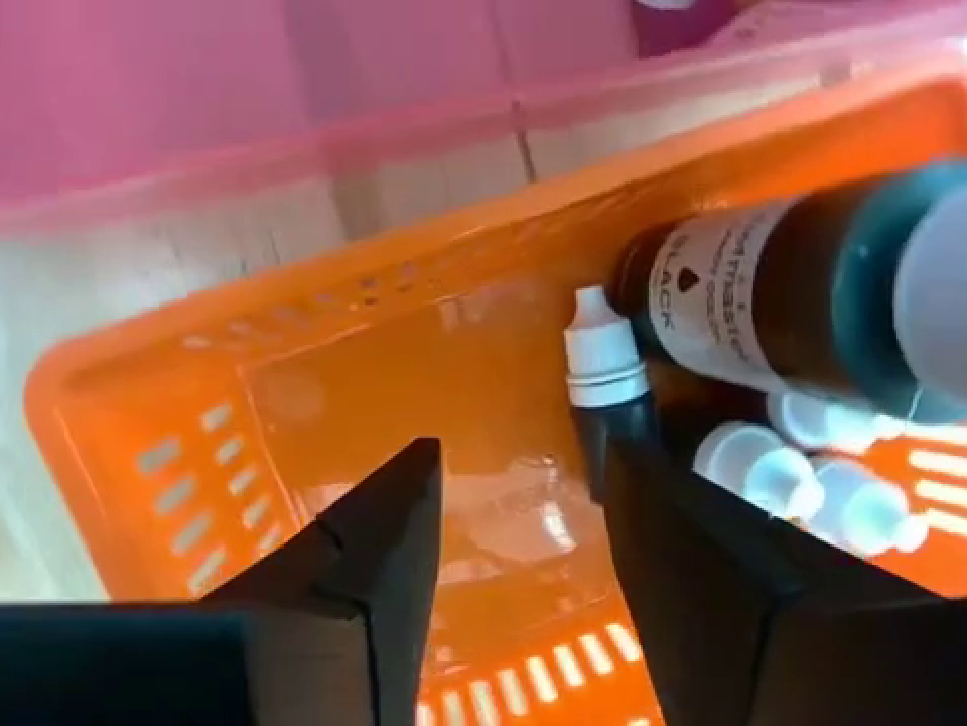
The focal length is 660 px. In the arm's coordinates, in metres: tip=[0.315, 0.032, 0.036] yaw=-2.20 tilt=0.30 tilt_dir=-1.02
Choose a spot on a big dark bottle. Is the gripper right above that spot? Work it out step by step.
Big dark bottle: pixel (780, 303)
Going straight down, the gripper lands at: (497, 423)
Gap right in the picture ≈ 0.030 m
Gap up in the picture ≈ 0.028 m
Picture right, in the arm's axes = (cos(yaw), sin(yaw)) = (cos(-2.20), sin(-2.20)) = (-0.589, -0.808)
Picture up, in the arm's axes = (-sin(yaw), cos(yaw)) = (0.808, -0.589)
Move = gap right × picture right + gap up × picture up = 0.030 × (-0.589, -0.808) + 0.028 × (0.808, -0.589) = (0.005, -0.041) m
New position = tip + move = (0.315, 0.032) + (0.005, -0.041) = (0.320, -0.009) m
Distance to move = √(0.005² + (-0.041)²) = 0.041 m
Lined up (within 0.02 m)? 0.041 ≥ 0.02, so no
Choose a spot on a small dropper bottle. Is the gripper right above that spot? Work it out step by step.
Small dropper bottle: pixel (605, 394)
Going straight down, the gripper lands at: (497, 423)
Gap right in the picture ≈ 0.021 m
Gap up in the picture ≈ 0.009 m
Picture right, in the arm's axes = (cos(yaw), sin(yaw)) = (cos(-2.20), sin(-2.20)) = (-0.589, -0.808)
Picture up, in the arm's axes = (-sin(yaw), cos(yaw)) = (0.808, -0.589)
Move = gap right × picture right + gap up × picture up = 0.021 × (-0.589, -0.808) + 0.009 × (0.808, -0.589) = (-0.005, -0.022) m
New position = tip + move = (0.315, 0.032) + (-0.005, -0.022) = (0.310, 0.010) m
Distance to move = √((-0.005)² + (-0.022)²) = 0.023 m
Lined up (within 0.02 m)? 0.023 ≥ 0.02, so no
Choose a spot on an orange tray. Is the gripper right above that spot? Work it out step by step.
Orange tray: pixel (135, 436)
Going straight down, the gripper lands at: (497, 423)
Gap right in the picture ≈ -0.063 m
Gap up in the picture ≈ 0.007 m
Picture right, in the arm's axes = (cos(yaw), sin(yaw)) = (cos(-2.20), sin(-2.20)) = (-0.589, -0.808)
Picture up, in the arm's axes = (-sin(yaw), cos(yaw)) = (0.808, -0.589)
Move = gap right × picture right + gap up × picture up = -0.063 × (-0.589, -0.808) + 0.007 × (0.808, -0.589) = (0.043, 0.047) m
New position = tip + move = (0.315, 0.032) + (0.043, 0.047) = (0.358, 0.079) m
Distance to move = √(0.043² + 0.047²) = 0.064 m
Lined up (within 0.02 m)? 0.064 ≥ 0.02, so no
